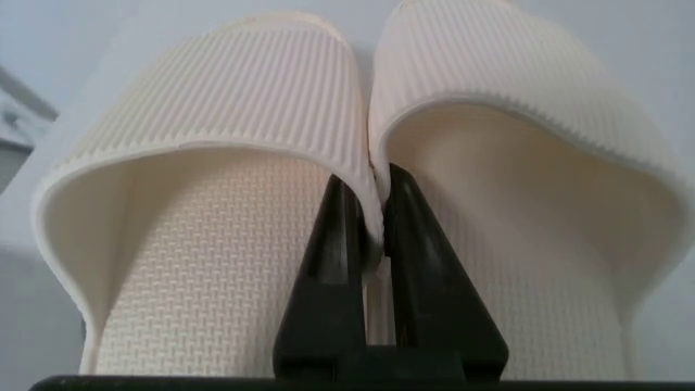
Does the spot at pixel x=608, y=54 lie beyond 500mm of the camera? No
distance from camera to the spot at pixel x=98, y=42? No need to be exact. Close to 300mm.
